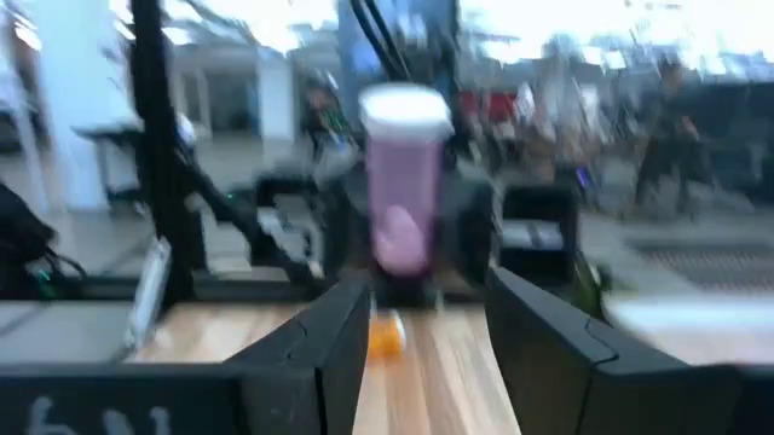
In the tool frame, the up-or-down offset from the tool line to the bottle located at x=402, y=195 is 0.017m up.
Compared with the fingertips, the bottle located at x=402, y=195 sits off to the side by 0.007m left.
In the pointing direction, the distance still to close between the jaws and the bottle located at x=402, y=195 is 0.031m.
